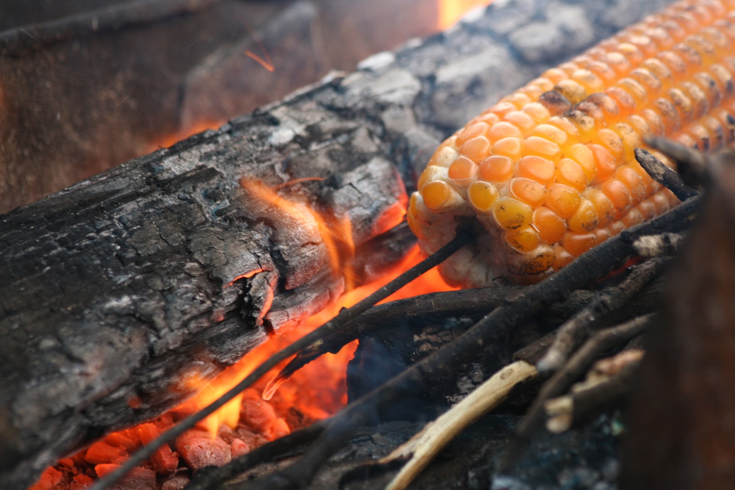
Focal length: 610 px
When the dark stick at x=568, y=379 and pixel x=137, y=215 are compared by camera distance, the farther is pixel x=137, y=215.
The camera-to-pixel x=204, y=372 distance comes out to 0.276 metres.
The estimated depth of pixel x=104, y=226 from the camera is 0.282 metres.
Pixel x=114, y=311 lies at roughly 0.253 metres from the camera.
